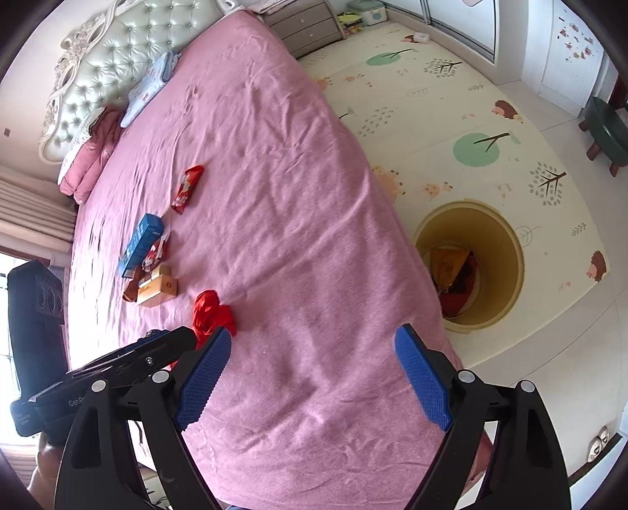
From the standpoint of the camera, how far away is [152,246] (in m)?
0.430

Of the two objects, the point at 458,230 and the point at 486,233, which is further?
the point at 458,230

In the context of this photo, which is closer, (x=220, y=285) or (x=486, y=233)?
(x=220, y=285)

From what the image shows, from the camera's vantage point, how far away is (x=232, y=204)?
1.228 ft

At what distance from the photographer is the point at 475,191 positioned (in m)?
0.673

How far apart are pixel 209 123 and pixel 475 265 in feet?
2.729

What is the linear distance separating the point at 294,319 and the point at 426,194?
692 mm

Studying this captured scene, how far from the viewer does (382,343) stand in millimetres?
242

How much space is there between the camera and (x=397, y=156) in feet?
2.655

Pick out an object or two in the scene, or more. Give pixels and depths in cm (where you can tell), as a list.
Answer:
- red bag (210, 312): 30.3 cm
- play mat (451, 117): 73.9 cm
- tufted headboard (117, 59)
- yellow bin (506, 243): 42.8 cm

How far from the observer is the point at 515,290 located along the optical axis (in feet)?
1.238

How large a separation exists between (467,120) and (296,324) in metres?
1.025

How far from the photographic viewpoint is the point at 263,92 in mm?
418

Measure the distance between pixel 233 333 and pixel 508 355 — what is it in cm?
80.6

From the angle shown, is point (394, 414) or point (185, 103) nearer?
point (394, 414)

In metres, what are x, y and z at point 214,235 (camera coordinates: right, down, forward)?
(-0.164, -0.046, 0.379)

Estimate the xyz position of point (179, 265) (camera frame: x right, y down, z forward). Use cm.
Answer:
(-25.0, 0.4, 40.6)

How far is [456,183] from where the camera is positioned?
70.8 centimetres
